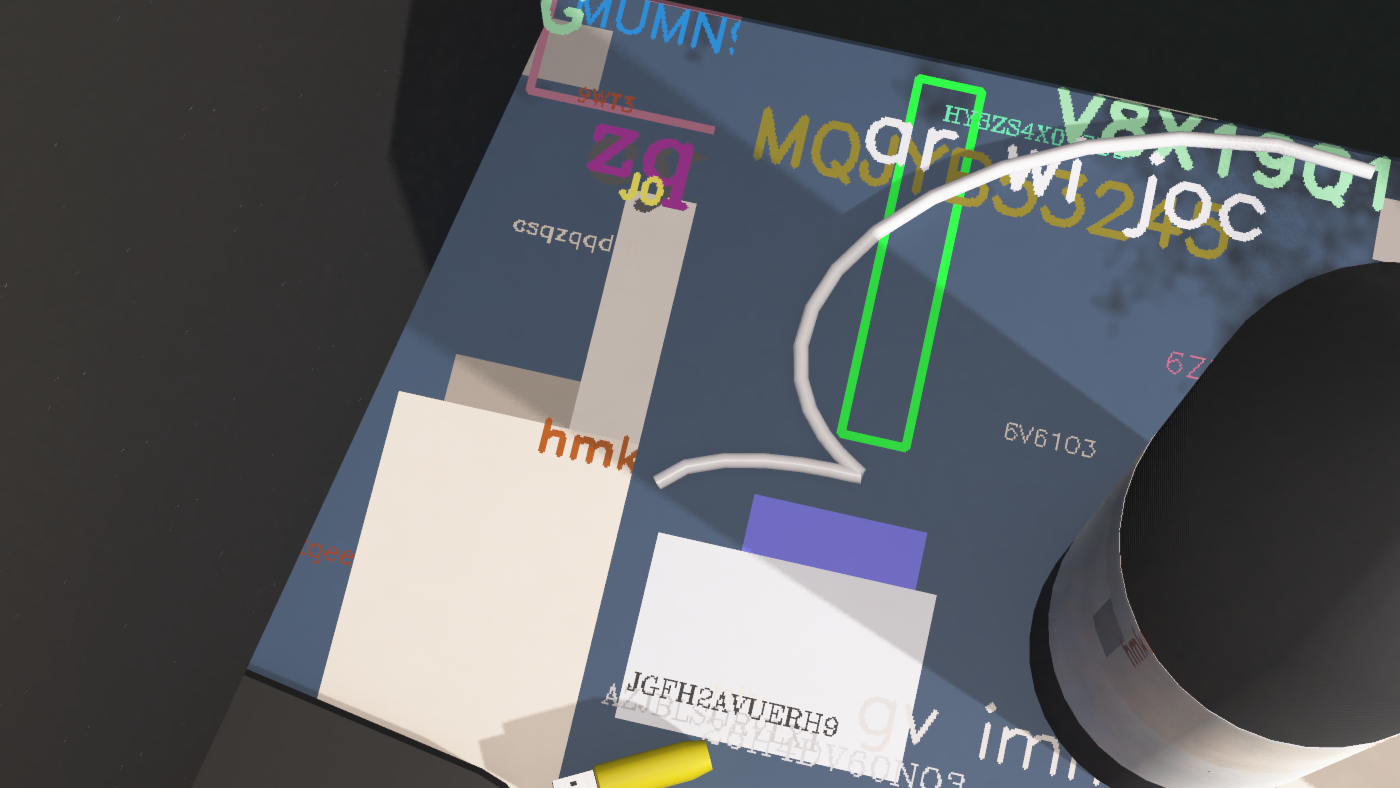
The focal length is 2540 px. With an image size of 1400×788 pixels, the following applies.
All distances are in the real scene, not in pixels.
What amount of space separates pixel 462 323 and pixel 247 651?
0.491 feet

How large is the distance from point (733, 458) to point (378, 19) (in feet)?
0.798

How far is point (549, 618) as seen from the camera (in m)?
0.723

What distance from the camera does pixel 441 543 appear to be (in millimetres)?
728

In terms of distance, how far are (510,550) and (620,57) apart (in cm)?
15.4

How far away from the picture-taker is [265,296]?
518 mm

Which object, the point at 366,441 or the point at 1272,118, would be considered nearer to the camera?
the point at 366,441

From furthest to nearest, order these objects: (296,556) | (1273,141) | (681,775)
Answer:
(1273,141), (681,775), (296,556)

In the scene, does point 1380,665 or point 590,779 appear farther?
point 590,779

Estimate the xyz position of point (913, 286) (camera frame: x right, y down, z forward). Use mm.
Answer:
(63, -32, 748)

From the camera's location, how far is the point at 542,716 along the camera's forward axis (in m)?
0.716

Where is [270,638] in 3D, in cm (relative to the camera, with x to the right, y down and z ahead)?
(-12.2, 6.9, 72.1)

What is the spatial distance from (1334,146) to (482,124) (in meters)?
0.268

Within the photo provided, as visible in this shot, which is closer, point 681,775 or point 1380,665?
point 1380,665

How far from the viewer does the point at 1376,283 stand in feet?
1.605

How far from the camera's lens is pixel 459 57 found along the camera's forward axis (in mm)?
599

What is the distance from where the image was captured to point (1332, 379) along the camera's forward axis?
46.5 centimetres

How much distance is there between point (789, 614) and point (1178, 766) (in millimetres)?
133

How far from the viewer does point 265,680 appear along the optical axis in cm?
70.9

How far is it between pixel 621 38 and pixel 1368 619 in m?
0.363

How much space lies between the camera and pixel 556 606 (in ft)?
2.374

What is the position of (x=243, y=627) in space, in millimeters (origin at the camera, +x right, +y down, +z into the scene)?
(-110, 56, 614)

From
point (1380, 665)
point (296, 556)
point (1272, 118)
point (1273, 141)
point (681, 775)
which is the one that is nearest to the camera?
point (1380, 665)
